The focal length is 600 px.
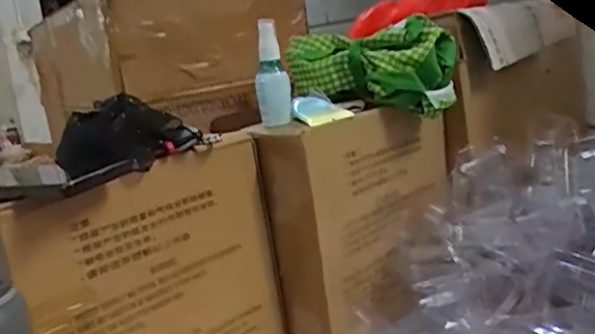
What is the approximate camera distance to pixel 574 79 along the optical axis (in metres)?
1.033

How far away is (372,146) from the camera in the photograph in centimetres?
72.0

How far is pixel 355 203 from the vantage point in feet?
2.286

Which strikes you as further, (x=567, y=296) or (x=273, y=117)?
(x=273, y=117)

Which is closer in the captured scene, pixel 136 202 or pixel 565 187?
pixel 136 202

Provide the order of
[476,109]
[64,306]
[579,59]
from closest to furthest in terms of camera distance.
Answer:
[64,306] < [476,109] < [579,59]

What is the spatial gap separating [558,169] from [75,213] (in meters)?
0.542

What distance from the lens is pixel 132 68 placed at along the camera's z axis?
2.557 ft

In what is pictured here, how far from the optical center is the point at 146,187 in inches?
22.81

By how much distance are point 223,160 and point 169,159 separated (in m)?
0.069

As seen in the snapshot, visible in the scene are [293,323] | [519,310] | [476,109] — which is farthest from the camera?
[476,109]

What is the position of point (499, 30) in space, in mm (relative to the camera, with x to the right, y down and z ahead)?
(270, -183, 806)

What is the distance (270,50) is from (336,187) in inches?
6.81

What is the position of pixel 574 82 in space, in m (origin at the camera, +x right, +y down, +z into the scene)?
(0.478, -0.146, 1.036)

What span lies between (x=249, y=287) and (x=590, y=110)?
0.719 meters

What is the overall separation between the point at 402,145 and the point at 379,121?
0.058m

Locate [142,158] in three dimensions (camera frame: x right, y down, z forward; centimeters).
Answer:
(-14.7, -0.8, 56.9)

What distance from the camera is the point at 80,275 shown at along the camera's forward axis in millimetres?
543

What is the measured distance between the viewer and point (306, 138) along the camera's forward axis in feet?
2.096

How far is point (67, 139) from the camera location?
61.8cm

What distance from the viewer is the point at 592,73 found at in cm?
101.6

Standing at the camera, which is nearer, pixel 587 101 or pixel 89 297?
pixel 89 297

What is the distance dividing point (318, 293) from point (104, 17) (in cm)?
48.3
